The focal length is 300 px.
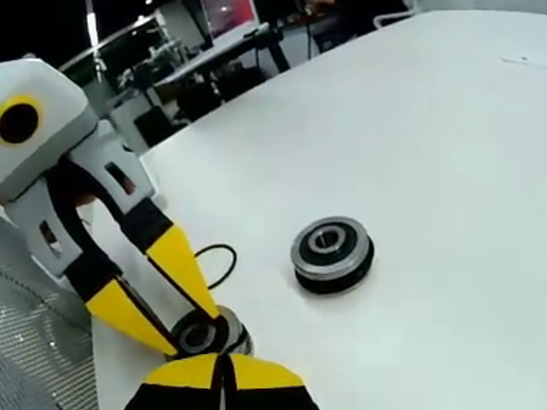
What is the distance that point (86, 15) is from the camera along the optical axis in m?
2.728

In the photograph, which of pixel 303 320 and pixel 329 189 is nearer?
pixel 303 320

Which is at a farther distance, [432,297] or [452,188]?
[452,188]

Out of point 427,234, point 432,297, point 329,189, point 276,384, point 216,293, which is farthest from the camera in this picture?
point 329,189

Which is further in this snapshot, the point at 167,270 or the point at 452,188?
the point at 452,188

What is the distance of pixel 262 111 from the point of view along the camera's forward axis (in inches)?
17.32

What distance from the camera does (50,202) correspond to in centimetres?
13.5

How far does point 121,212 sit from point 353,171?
0.169m

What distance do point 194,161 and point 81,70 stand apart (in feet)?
14.280

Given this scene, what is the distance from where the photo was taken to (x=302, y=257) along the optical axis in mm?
153

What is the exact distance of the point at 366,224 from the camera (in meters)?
0.181

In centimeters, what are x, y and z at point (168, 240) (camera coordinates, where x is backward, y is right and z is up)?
(-13.6, -4.9, -1.7)

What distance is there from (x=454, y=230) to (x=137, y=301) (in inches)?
6.66

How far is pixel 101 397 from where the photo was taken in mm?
132

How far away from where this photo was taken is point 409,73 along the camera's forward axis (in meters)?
0.358

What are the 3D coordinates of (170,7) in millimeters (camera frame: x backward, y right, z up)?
(-3644, -1417, 2967)

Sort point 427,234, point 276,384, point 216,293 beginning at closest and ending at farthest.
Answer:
1. point 276,384
2. point 427,234
3. point 216,293

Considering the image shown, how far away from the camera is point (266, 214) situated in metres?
0.228

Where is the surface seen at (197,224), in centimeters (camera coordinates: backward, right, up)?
(-25.1, -6.4, -1.7)

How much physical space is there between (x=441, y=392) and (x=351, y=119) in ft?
0.882

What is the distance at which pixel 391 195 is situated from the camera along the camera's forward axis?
0.192 metres

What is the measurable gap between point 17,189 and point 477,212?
0.879ft
